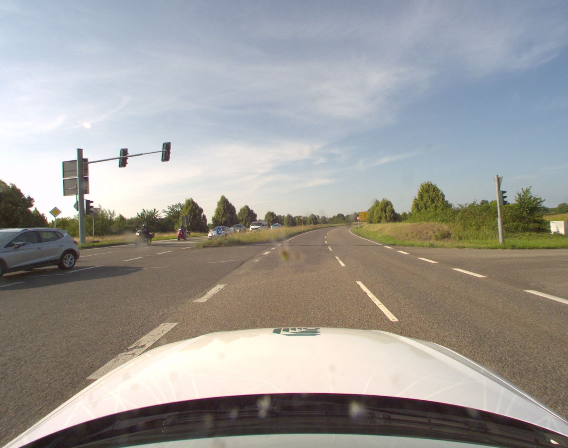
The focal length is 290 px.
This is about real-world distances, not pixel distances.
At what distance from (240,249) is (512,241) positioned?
55.5ft

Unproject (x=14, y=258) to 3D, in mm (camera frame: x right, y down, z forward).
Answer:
(-8097, 1017, 8938)

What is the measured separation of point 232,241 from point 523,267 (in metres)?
16.7

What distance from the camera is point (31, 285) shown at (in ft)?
26.4

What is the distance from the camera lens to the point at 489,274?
325 inches

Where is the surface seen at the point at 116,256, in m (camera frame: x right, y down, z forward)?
(-8.84, 1.67, 15.56)

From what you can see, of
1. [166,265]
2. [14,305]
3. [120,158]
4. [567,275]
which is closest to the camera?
[14,305]

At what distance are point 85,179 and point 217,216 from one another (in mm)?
54434

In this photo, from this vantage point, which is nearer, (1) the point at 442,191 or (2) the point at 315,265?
(2) the point at 315,265

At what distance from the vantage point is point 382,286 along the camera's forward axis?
6.83 metres

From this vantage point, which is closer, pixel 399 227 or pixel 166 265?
pixel 166 265

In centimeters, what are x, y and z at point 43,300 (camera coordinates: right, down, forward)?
(-511, 160, 631)

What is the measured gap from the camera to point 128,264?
11951 millimetres

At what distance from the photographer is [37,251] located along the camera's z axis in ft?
31.4

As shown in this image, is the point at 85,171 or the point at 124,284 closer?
the point at 124,284

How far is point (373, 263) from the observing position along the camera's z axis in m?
10.7

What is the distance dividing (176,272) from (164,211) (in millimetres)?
67092

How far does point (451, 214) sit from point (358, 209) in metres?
49.9

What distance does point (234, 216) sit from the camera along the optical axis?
75982mm

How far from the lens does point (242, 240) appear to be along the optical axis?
2185cm

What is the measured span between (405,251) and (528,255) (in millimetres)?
5104

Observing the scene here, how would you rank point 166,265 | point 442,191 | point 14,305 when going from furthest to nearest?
point 442,191
point 166,265
point 14,305

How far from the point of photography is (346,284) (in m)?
7.08
